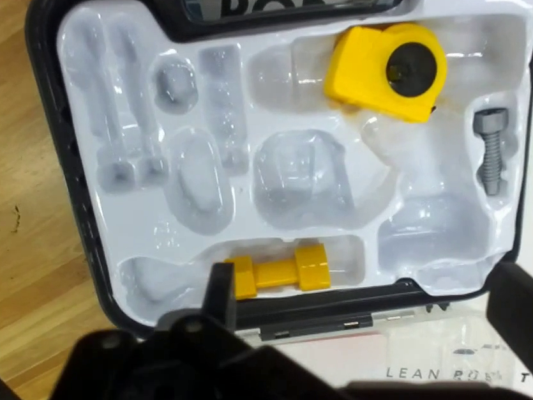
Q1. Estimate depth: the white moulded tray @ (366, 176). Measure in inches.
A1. 12.0 inches.

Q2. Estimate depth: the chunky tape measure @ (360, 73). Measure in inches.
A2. 10.7 inches.

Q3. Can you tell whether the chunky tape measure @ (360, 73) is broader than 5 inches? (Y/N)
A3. N.

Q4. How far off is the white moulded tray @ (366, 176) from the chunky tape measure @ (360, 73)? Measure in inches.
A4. 2.6 inches.

